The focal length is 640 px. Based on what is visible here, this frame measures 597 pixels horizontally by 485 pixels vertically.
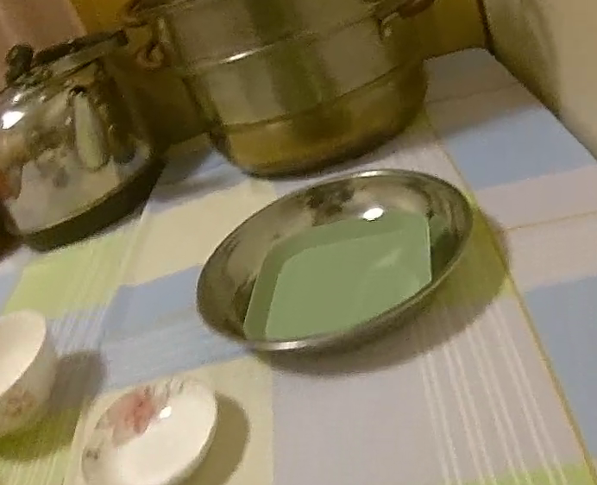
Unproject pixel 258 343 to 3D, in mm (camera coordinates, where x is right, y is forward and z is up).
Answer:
(-26, 419, -65)

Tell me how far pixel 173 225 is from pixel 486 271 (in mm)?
365

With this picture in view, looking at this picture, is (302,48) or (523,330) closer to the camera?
(523,330)

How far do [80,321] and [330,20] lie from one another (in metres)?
0.369

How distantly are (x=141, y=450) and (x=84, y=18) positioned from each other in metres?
0.629

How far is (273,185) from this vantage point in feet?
2.244

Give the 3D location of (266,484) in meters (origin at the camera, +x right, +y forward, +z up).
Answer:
(-0.020, 0.354, -0.139)

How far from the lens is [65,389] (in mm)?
514

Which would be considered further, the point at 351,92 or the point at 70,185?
the point at 70,185

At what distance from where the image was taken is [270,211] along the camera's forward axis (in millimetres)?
561

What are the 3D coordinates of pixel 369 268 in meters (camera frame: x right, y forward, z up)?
(0.054, 0.491, -0.020)

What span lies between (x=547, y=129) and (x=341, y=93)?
0.201 meters

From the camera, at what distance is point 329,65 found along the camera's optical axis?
1.972 ft

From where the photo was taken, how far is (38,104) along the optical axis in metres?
0.714

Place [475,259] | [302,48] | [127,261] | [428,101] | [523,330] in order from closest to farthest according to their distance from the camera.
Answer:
[523,330], [475,259], [302,48], [127,261], [428,101]

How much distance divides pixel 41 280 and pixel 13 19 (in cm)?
123.5

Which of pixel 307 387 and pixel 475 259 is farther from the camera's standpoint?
pixel 475 259

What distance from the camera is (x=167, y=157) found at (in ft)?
2.861

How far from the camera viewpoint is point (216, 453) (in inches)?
15.33

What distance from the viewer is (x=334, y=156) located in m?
0.653

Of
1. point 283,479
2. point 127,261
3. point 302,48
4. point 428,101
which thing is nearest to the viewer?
point 283,479

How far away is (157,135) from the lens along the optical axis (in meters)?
0.892

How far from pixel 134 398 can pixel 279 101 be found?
321 millimetres
